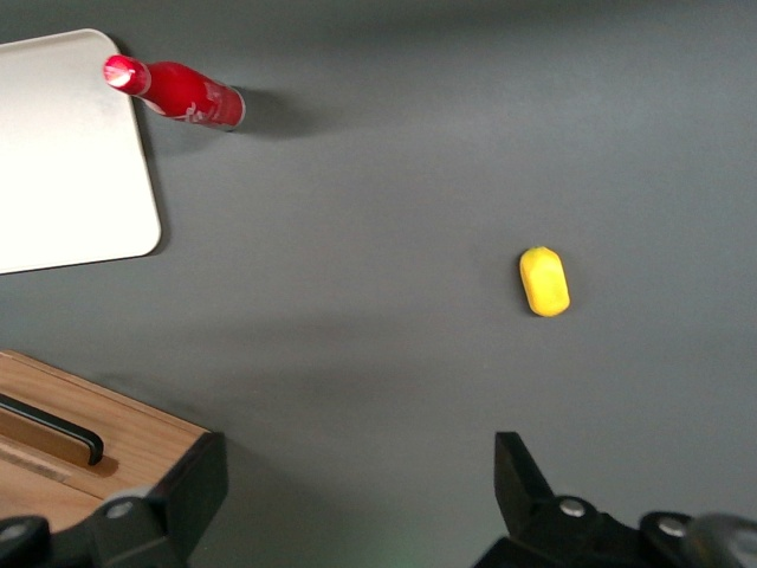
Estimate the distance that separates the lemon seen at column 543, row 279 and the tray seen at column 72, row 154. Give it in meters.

Looks like 0.593 m.

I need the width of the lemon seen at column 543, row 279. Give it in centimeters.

Probably around 4.7 cm.

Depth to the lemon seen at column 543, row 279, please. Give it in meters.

About 0.504 m from the camera.

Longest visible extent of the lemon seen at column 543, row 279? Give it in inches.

3.3 in end to end.

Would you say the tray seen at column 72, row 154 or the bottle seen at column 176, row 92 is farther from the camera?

The tray is the more distant one.

